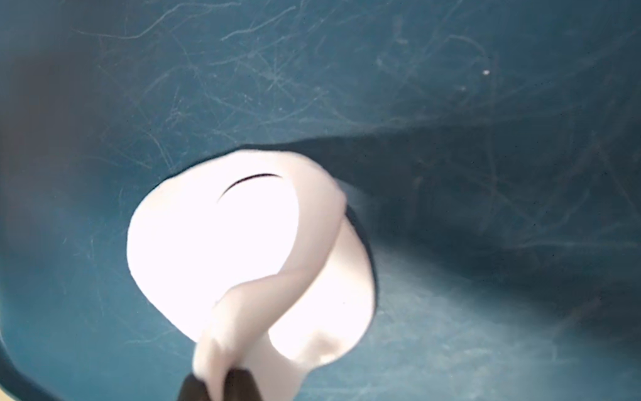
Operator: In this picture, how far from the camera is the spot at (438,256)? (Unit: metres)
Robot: 0.142 m.
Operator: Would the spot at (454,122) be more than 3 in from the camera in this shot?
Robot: Yes.
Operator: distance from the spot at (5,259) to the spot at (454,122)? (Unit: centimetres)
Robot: 24.9 cm.
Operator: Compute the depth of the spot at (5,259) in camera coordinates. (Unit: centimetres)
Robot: 22.2 cm.
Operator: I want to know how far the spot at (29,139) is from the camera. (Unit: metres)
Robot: 0.195 m.
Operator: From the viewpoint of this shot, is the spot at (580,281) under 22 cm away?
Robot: Yes.
